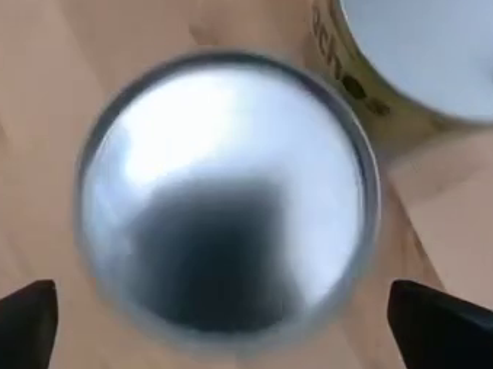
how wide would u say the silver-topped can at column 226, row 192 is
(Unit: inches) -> Roughly 2.5 in.
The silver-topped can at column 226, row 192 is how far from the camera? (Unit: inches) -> 3.9 in.
